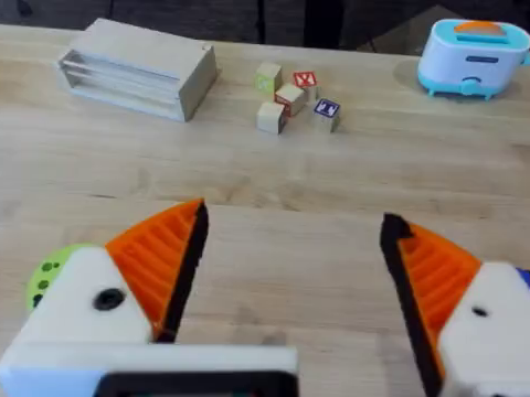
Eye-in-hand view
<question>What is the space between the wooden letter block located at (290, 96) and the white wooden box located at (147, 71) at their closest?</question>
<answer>roughly 10 centimetres</answer>
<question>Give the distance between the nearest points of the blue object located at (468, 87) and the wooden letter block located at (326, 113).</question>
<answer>roughly 14 centimetres</answer>
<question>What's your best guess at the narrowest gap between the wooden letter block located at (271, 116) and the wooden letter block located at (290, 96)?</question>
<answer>roughly 1 centimetre</answer>
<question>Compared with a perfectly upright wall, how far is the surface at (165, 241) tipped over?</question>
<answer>roughly 67 deg</answer>
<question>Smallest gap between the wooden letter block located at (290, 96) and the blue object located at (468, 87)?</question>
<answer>roughly 17 centimetres</answer>
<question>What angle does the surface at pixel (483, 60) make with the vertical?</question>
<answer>roughly 3 deg</answer>
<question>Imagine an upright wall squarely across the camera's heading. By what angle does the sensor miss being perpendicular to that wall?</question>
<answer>roughly 34 deg</answer>
